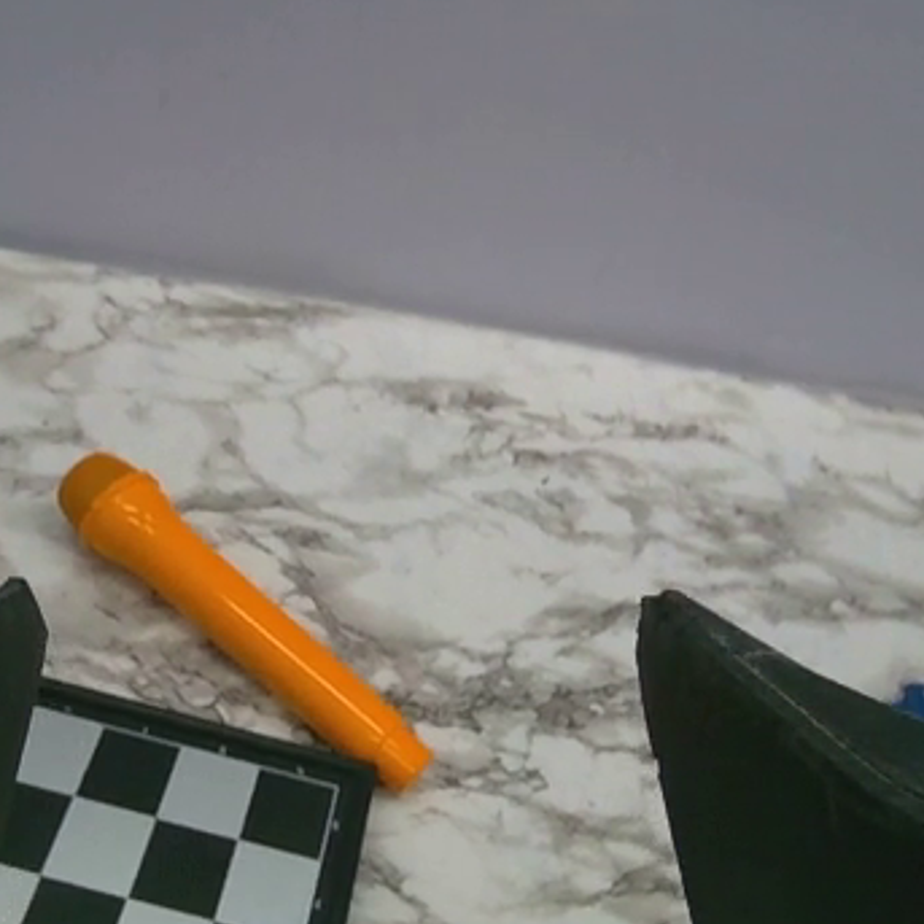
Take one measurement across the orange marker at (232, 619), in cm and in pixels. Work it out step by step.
Physical span ≈ 22.9 cm
Edge pixels: (73, 467), (406, 785)
Apparent span = sqrt((406 - 73)^2 + (785 - 467)^2) = 460 px
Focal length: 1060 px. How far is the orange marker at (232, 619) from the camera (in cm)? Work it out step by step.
Distance from the camera = focal length * physical span / apparent span = 1060 * 22.9 / 460 = 52.8 cm
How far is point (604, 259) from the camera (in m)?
0.725
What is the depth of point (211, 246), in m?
0.728
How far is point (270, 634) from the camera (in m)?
0.503
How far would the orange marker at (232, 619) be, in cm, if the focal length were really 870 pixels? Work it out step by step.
Distance from the camera = focal length * physical span / apparent span = 870 * 22.9 / 460 = 43.3 cm
